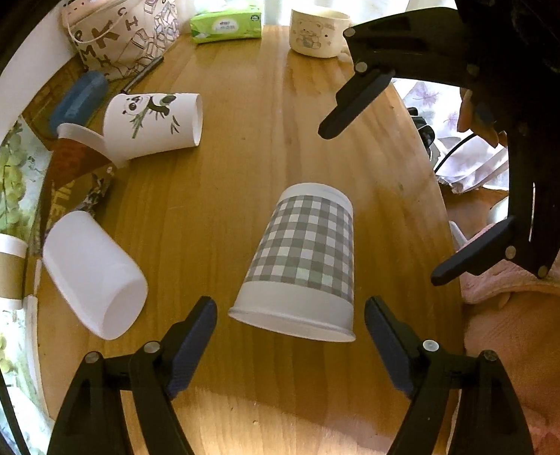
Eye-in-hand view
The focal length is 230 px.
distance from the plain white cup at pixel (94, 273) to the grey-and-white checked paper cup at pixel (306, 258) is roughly 0.131 m
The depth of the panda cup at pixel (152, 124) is 0.156 m.
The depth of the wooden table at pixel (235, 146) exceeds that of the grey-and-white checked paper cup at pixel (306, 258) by 0.102 m.
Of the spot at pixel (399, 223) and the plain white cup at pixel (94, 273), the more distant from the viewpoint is the spot at pixel (399, 223).
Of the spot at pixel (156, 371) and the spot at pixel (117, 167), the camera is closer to the spot at pixel (156, 371).
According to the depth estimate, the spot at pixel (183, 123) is 0.164 m from the camera.
